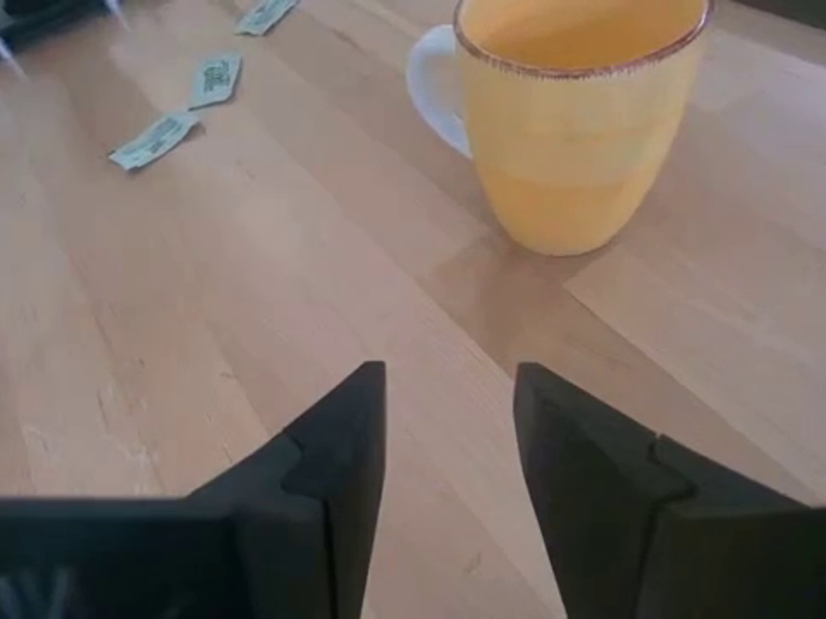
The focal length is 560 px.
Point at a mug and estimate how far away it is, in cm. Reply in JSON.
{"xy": [587, 104], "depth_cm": 18.0}
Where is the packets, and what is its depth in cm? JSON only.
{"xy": [157, 140], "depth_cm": 37.6}
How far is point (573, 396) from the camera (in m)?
0.089
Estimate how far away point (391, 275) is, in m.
0.271
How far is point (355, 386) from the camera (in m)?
0.093
